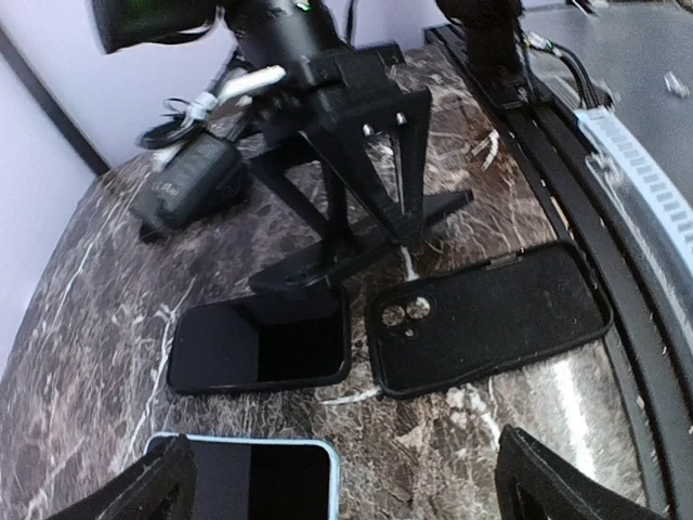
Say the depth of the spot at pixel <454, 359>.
around 20.8 cm
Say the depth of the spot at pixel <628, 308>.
around 18.5 cm
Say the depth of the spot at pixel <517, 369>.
around 19.4 cm
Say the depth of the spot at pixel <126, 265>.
around 40.0 cm
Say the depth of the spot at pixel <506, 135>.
around 31.3 cm
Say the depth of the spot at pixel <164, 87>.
around 59.9 cm
